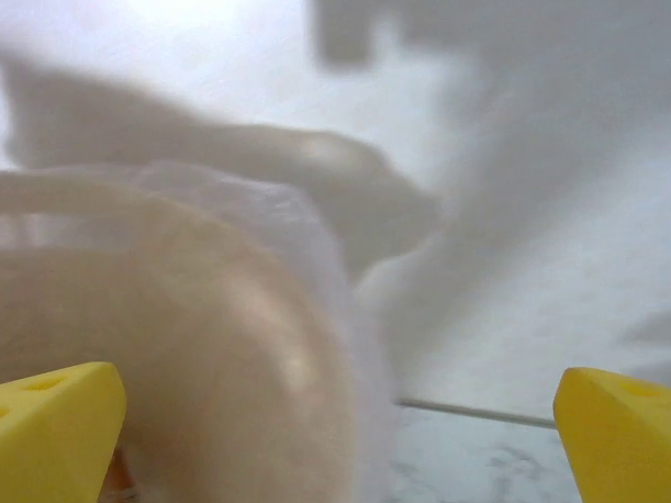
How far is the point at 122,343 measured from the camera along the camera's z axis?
1.103 feet

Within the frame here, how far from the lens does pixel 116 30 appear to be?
0.275m

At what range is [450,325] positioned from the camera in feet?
1.696

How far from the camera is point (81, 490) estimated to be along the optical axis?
0.270 ft

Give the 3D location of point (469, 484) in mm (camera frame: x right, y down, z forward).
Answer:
(178, 310, 565)

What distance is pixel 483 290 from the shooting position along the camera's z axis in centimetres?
47.7

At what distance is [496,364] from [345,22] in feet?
1.576

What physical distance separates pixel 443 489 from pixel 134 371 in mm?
412

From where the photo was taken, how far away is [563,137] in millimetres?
353

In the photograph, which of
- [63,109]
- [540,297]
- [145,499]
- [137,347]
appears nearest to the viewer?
[63,109]

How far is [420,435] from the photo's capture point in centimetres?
59.0

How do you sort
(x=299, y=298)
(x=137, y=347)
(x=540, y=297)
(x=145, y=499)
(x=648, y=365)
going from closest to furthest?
(x=299, y=298) → (x=137, y=347) → (x=145, y=499) → (x=540, y=297) → (x=648, y=365)

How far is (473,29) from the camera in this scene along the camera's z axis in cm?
29.0

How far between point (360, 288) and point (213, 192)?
0.739 feet

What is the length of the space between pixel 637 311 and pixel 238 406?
0.500m

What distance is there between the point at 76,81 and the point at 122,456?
0.330 m

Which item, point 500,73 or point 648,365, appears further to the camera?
point 648,365

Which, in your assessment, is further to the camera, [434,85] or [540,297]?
[540,297]

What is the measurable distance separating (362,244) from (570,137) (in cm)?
19.9

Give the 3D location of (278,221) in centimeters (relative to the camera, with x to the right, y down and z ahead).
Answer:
(-3.5, -1.8, 26.3)

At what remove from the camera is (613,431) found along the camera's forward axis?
7.6 cm

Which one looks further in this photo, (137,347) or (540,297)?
(540,297)

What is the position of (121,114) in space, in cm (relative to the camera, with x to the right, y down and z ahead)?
(-15.6, -10.0, 31.2)
